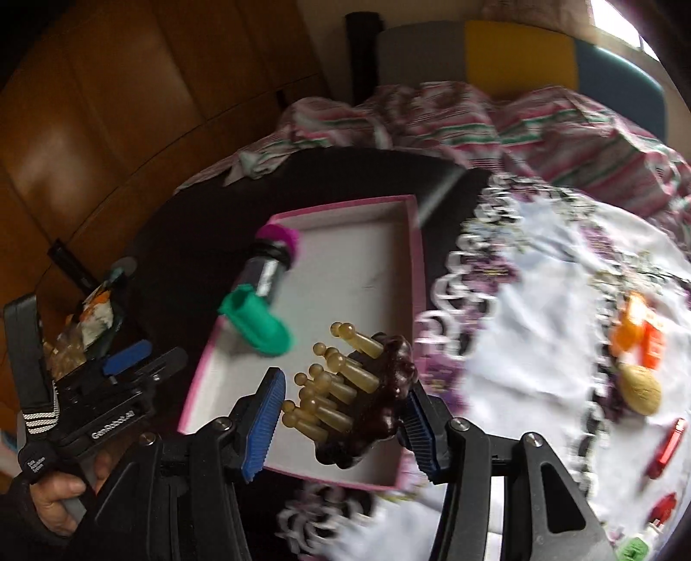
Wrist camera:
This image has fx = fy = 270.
The real-world distance between the pink-rimmed tray at (417, 259) and the embroidered cloth at (540, 302) is approximately 134 millimeters.
The real-world distance between the dark brown massager at (380, 410) and the purple-capped bottle at (268, 263) is approximately 216 millimeters.
The real-world distance between the green holder at (255, 319) and the surface at (534, 330) is approximately 253 millimeters.
The real-world distance between the surface at (168, 307) and the surface at (488, 114) is approximately 842 millimeters.
